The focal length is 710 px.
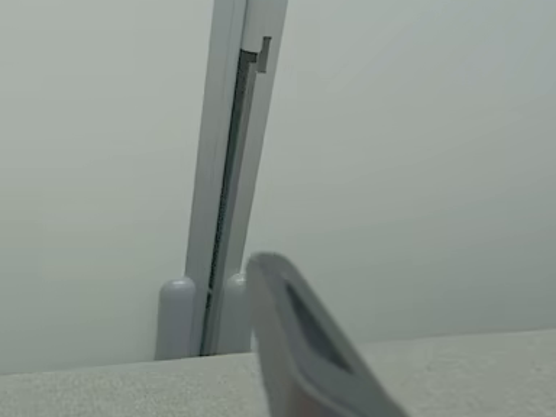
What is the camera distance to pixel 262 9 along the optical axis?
65.3 centimetres

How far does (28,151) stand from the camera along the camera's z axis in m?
0.632

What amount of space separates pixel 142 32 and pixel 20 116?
13.3cm

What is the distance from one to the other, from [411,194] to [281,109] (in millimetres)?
188

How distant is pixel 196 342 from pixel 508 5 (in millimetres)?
470

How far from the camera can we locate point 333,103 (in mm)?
719

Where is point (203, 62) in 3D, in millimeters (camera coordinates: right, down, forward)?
(-69, -133, 654)

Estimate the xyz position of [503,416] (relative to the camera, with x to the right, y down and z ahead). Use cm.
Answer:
(13.3, 12.7, 46.0)

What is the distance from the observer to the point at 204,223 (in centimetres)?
73.9

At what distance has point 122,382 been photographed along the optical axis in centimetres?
43.7

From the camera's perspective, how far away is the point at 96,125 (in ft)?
2.112

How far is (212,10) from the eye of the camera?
63.3 centimetres

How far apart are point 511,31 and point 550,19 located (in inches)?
1.59

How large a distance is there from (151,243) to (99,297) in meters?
0.083

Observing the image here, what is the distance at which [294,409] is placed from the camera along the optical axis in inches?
3.30

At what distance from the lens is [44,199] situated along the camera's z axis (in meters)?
0.660

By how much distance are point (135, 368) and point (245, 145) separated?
1.026 feet

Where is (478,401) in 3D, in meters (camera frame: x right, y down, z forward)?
(0.122, 0.122, 0.471)
